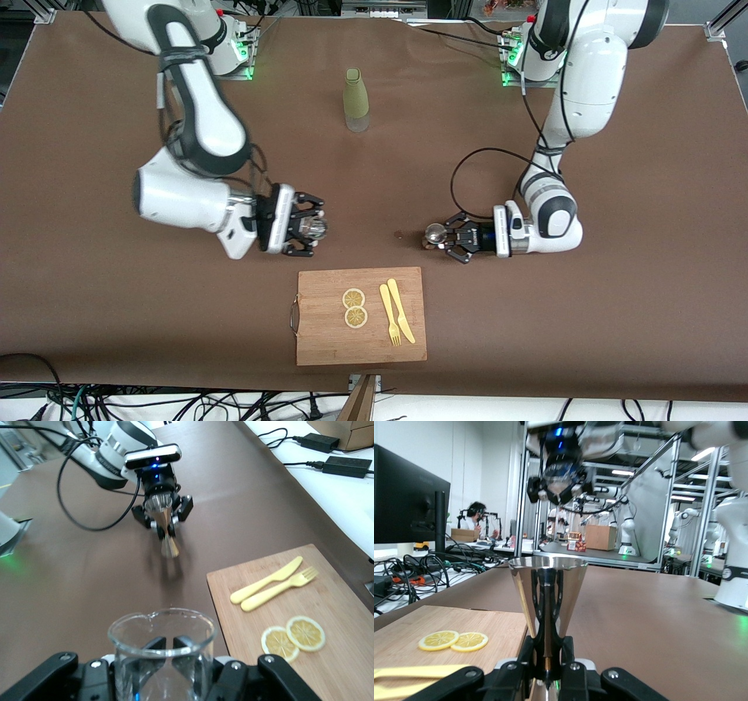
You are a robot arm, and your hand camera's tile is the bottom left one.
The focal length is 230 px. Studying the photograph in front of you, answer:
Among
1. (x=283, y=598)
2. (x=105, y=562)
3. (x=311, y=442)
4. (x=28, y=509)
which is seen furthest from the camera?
(x=28, y=509)

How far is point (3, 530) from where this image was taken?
0.758m

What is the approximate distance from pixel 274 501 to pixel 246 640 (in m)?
0.409

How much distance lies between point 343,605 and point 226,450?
0.721m

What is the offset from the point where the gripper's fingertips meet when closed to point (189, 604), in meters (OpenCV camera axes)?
(0.013, 0.030, 0.307)

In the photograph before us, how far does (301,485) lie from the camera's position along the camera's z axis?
64.9cm

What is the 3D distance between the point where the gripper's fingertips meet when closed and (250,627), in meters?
0.265

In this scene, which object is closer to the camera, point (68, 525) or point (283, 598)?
point (283, 598)

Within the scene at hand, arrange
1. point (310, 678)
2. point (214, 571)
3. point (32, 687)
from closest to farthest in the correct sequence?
point (32, 687), point (310, 678), point (214, 571)

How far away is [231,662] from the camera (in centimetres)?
11.3

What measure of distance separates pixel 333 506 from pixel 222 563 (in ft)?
1.071

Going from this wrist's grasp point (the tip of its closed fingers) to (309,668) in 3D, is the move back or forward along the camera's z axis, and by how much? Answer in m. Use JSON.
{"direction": "forward", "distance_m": 0.172}

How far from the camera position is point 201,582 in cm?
50.2

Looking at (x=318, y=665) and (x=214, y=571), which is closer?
(x=318, y=665)

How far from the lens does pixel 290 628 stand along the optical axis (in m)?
0.373

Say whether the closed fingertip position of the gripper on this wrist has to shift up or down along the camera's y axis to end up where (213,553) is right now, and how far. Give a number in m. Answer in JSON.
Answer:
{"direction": "up", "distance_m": 0.082}

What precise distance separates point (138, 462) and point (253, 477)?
451 millimetres

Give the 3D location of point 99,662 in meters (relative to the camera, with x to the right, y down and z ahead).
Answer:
(-0.044, 0.049, 0.110)

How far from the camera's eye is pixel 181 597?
1.597 feet

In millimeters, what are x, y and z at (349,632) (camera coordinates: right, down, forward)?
(256, 112, 356)

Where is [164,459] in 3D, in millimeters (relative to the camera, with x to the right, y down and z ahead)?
(-40, -175, 385)

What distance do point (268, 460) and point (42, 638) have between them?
2.740 ft

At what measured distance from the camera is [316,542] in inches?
19.81

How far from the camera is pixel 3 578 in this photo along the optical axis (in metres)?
0.662

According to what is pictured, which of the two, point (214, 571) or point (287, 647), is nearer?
point (287, 647)

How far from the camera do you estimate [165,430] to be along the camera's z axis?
117.0 centimetres
